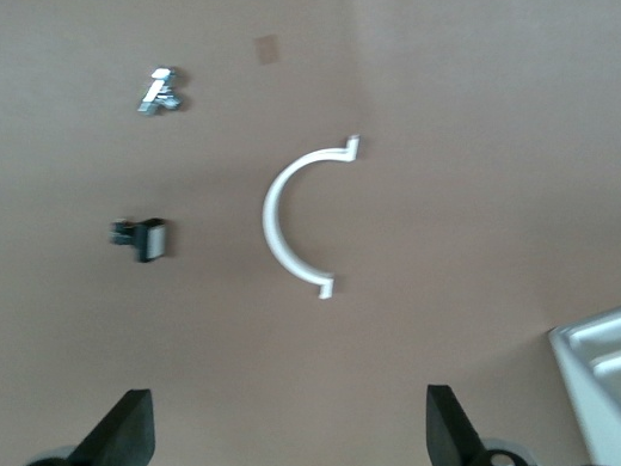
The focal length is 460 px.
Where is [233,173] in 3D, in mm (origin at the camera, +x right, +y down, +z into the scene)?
(-93, -71, 558)

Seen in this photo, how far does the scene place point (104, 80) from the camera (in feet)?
1.774

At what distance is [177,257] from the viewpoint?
1.959ft

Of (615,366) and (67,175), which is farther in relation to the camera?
(67,175)

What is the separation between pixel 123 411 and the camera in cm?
13.6

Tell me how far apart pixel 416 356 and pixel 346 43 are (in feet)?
1.301

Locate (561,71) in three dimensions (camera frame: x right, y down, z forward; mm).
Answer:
(273, -176, 489)

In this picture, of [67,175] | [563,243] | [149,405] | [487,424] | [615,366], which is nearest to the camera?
[149,405]

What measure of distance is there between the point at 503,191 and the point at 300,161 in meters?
0.240

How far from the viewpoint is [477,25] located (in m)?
0.485

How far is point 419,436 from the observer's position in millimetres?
641

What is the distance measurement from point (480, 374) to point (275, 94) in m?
0.440

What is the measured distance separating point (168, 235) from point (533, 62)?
0.472 metres

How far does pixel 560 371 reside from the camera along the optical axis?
1.944ft

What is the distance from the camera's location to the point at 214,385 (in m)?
0.648

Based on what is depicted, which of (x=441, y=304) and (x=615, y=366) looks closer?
(x=615, y=366)

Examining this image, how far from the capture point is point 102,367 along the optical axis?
657 mm

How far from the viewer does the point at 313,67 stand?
514mm

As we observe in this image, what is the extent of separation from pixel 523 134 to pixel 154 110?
1.399ft

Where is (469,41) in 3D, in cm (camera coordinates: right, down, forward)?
(17.3, -20.8, 49.0)

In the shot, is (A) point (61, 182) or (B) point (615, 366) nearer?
(B) point (615, 366)

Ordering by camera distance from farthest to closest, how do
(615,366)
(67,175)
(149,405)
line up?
(67,175), (615,366), (149,405)

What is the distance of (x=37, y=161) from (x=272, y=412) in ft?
1.480
